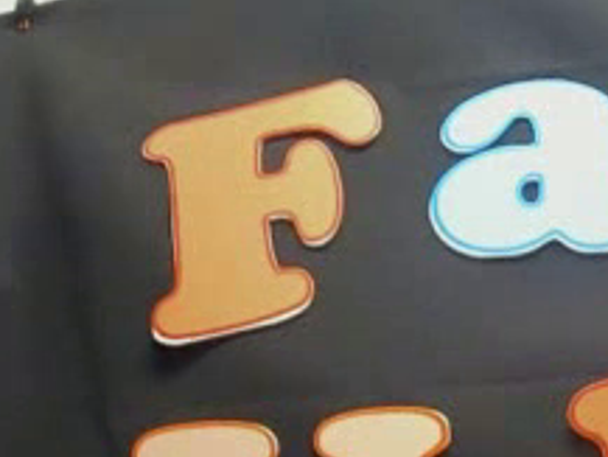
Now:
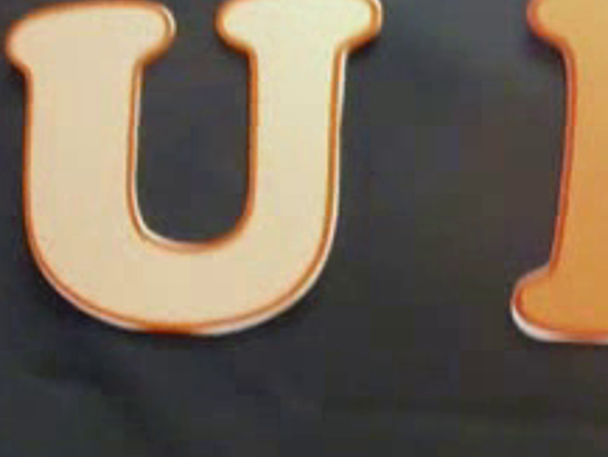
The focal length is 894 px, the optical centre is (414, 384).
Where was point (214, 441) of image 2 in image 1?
out of view
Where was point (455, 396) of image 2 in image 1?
out of view
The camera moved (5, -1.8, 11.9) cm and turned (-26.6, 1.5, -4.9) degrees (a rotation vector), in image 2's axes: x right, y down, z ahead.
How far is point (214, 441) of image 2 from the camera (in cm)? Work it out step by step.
Match in image 1: out of view, so can't triangulate
Estimated depth ≈ 68.4 cm
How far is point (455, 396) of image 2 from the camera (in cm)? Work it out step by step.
Match in image 1: out of view, so can't triangulate
Estimated depth ≈ 66.1 cm
